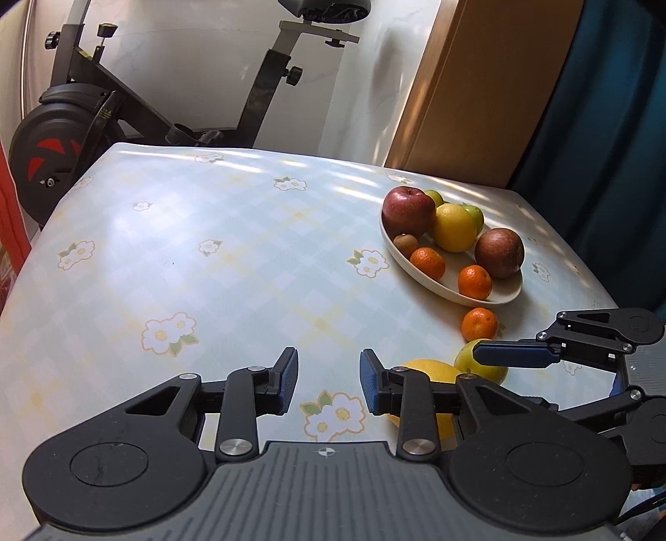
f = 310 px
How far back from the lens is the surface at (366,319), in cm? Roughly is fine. The depth is 27cm.
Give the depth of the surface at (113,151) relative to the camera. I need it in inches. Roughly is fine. 15in or so.
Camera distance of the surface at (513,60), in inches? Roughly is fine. Its depth is about 16in.
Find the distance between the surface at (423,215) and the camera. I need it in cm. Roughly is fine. Somewhere near 32cm.
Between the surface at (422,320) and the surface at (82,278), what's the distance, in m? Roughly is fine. Roughly 0.32m in a straight line.
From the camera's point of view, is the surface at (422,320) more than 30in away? no
